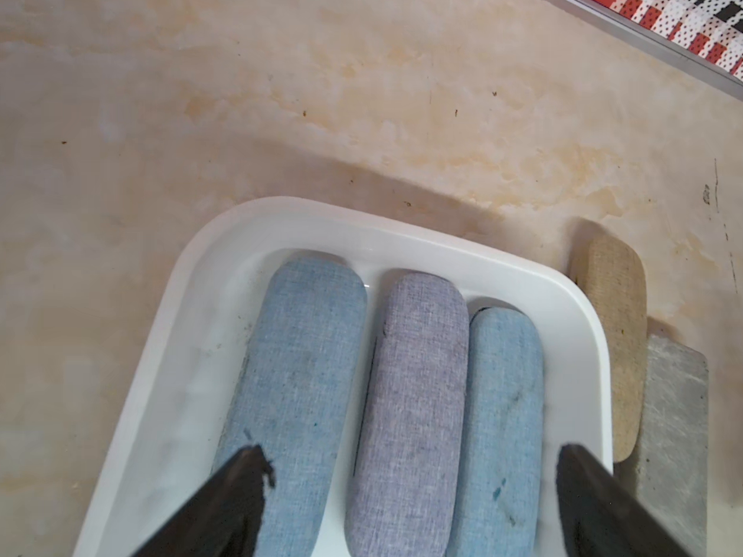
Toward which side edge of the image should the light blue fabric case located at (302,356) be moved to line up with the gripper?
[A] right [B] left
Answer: [A] right
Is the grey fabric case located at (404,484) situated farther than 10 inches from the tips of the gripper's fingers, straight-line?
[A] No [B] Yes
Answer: [A] No
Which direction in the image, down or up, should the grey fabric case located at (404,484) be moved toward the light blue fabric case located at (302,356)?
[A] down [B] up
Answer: [B] up
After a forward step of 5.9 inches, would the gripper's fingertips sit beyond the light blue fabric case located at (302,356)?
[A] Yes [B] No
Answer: [A] Yes
